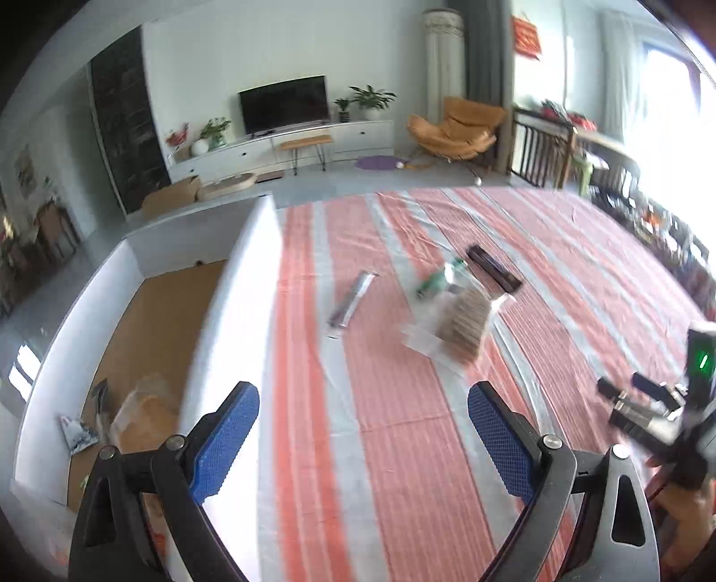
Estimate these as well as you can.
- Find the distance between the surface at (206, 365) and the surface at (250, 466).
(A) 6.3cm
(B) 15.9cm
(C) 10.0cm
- C
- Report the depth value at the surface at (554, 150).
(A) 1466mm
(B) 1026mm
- A
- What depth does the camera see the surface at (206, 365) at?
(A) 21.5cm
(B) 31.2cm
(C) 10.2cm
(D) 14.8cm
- D
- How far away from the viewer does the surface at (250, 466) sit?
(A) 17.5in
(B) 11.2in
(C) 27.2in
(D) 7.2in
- D
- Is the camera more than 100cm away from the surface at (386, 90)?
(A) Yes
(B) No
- A
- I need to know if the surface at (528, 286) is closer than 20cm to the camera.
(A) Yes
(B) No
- B
